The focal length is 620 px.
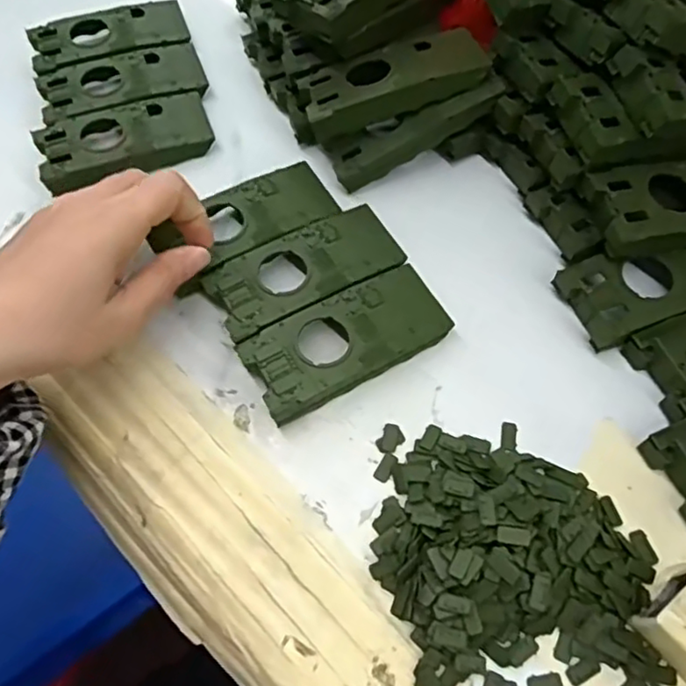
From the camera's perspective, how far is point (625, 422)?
30.2cm

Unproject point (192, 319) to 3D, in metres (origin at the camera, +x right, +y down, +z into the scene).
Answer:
(-0.083, -0.013, 0.342)

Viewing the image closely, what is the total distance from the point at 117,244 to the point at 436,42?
219 millimetres

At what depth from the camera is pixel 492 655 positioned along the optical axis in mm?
263

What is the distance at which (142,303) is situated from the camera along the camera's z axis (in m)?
0.287

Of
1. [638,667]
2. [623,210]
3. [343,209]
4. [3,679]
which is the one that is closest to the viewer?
[638,667]

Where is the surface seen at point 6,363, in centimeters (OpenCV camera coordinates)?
(-13.4, 0.8, 24.7)

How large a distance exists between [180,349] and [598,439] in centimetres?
21.9

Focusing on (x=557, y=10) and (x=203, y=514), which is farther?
(x=557, y=10)

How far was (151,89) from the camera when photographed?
400mm

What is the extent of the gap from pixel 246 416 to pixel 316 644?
11.2 centimetres

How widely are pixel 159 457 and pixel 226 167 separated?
0.190 metres

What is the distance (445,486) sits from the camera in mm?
284

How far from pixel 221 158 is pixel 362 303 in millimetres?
151

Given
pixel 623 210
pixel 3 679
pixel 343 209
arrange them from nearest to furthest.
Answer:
pixel 623 210
pixel 343 209
pixel 3 679

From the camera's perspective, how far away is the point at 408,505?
11.34 inches

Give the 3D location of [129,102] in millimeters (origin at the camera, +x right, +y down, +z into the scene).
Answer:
(-136, -154, 396)

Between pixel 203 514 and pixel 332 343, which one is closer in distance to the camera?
pixel 203 514

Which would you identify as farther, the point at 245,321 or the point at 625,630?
the point at 245,321

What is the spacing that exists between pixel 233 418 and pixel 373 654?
128 mm

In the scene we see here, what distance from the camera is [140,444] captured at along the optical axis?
0.305 meters

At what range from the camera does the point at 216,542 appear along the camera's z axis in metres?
0.284

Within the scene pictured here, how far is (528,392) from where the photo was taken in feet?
1.038
